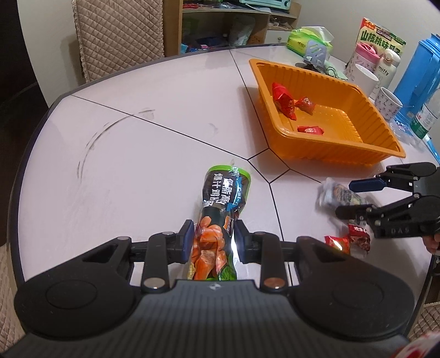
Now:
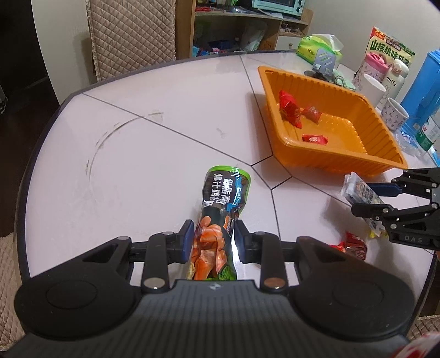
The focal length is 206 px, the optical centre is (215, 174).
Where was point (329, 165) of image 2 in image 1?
[327, 156]
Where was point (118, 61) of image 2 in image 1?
[107, 62]
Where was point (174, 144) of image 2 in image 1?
[167, 141]
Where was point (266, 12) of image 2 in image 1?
[254, 7]
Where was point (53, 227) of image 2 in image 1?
[46, 234]
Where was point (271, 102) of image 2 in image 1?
[265, 94]
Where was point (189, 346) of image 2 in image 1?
on the gripper
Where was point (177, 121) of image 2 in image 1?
[169, 118]
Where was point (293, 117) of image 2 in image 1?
[287, 109]
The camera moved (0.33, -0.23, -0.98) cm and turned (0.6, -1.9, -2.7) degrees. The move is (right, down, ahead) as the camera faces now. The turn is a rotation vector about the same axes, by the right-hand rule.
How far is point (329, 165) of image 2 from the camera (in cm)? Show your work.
In image 1: (327, 156)
Lens distortion: too large to triangulate
Estimated depth ≈ 28.3 cm
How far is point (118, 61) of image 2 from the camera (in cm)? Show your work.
In image 1: (107, 62)
Lens distortion: too large to triangulate
Estimated depth ≈ 82.2 cm
